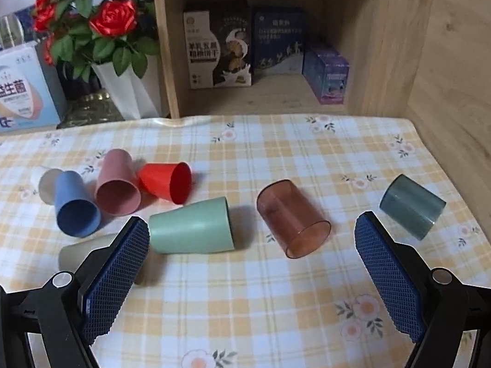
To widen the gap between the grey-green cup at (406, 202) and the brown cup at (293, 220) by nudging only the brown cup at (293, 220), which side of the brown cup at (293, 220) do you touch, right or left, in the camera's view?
right
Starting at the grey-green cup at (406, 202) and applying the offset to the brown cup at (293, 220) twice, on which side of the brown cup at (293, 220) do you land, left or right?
left
